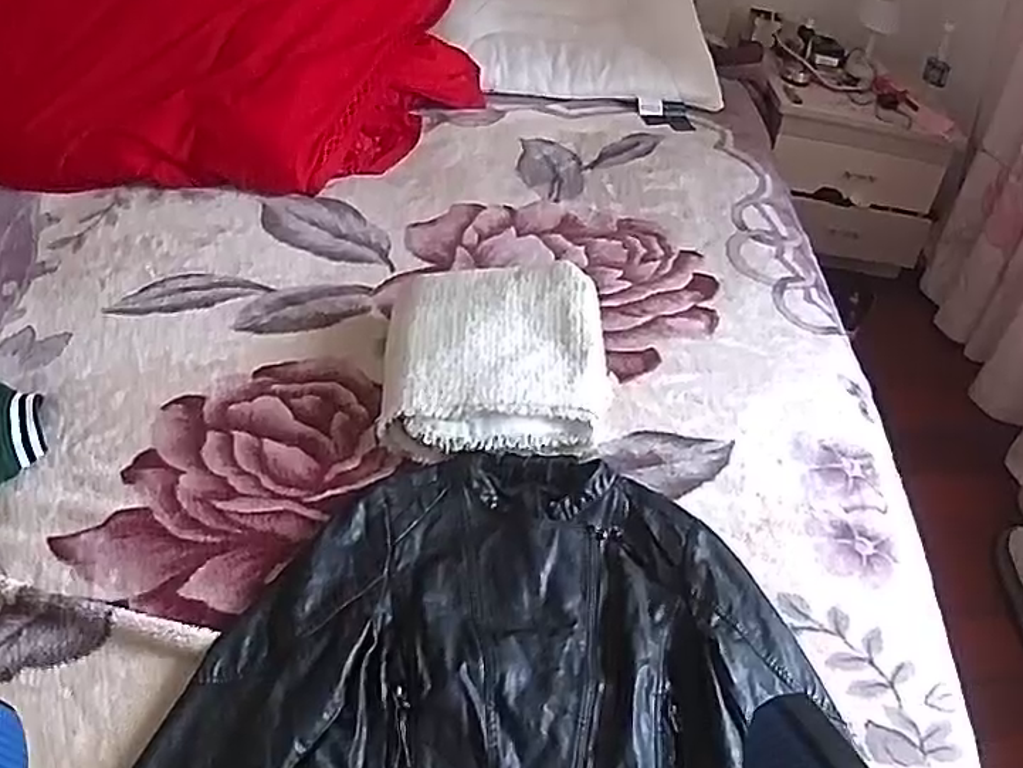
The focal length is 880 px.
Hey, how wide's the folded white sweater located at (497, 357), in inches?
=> 10.4 in
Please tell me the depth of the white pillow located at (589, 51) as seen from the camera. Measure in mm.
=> 1538 mm
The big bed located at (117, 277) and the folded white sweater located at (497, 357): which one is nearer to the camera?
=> the folded white sweater
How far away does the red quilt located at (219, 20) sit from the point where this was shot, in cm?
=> 132.7 cm
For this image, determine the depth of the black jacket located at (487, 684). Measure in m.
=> 0.812 m
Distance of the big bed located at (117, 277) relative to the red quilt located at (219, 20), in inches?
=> 19.2 in
